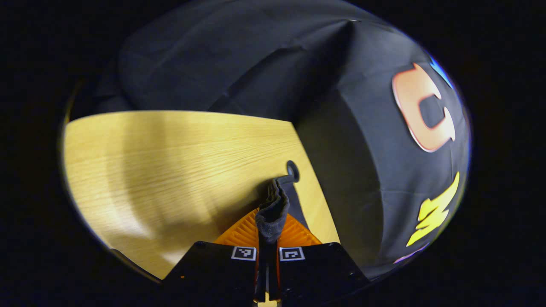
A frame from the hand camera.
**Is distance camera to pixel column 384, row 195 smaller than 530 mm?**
yes

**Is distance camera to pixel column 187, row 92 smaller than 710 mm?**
yes

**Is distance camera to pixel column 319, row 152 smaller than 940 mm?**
yes

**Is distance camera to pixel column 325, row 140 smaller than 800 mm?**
yes

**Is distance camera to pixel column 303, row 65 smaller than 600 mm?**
yes

